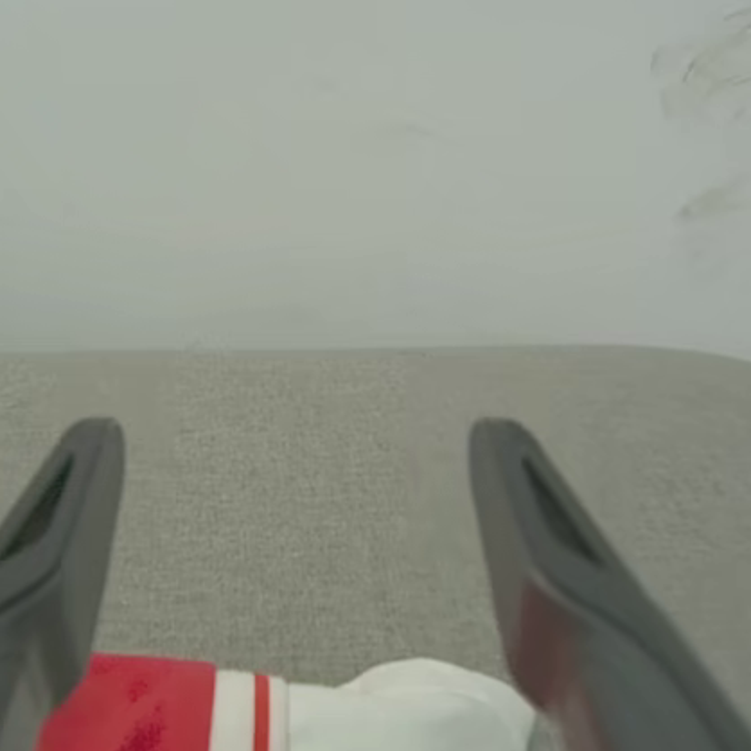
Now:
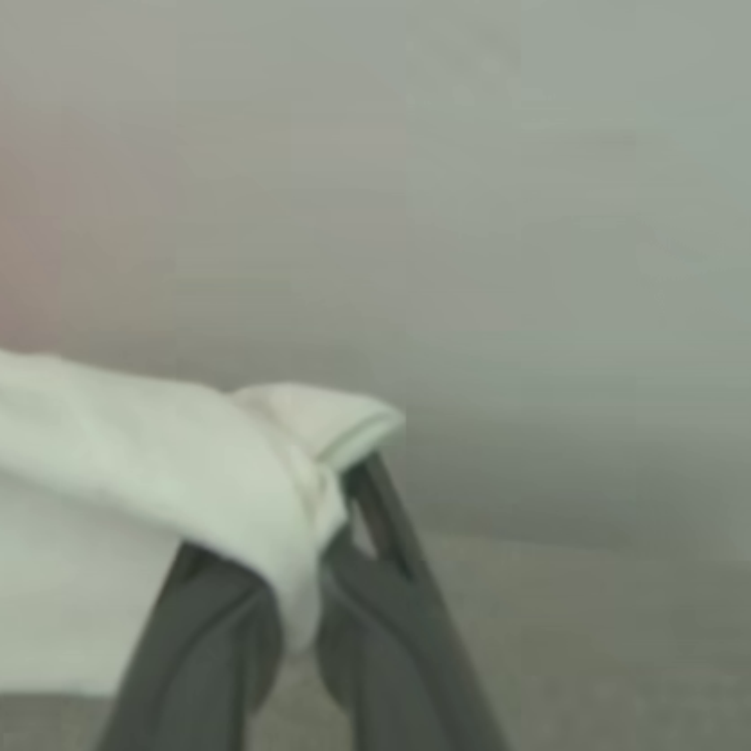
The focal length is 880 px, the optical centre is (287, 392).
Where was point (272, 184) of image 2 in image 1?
[254, 187]
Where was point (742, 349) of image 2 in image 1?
[560, 258]
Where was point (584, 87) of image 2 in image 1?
[406, 101]
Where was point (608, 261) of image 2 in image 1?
[455, 206]
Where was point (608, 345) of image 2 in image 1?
[476, 269]
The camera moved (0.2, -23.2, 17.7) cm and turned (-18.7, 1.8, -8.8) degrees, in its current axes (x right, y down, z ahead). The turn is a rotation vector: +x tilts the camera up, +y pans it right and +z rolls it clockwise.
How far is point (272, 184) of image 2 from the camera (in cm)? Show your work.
In image 1: (254, 187)
Lens distortion: small
Without the rotation = (254, 187) rotated by (18.7, -1.8, 8.8) degrees = (280, -159)
Disparity in y = -159 - 184 = -343 px
Pixels from centre = -159 - 392 = -551 px
Depth = (focal length * move down - pixels from centre * move ahead) / disparity = (880 * (-23.2) - (-551) * 17.7) / (-343) = (-20416 - (-9752.7)) / (-343) = -10663.3 / (-343) = 31.1 cm
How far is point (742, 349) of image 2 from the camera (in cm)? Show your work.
In image 1: (560, 258)
Lens distortion: small
Without the rotation = (560, 258) rotated by (18.7, -1.8, 8.8) degrees = (598, -11)
Disparity in y = -11 - 349 = -360 px
Pixels from centre = -11 - 392 = -403 px
Depth = (focal length * move down - pixels from centre * move ahead) / disparity = (880 * (-23.2) - (-403) * 17.7) / (-360) = (-20416 - (-7133.1)) / (-360) = -13282.9 / (-360) = 36.9 cm
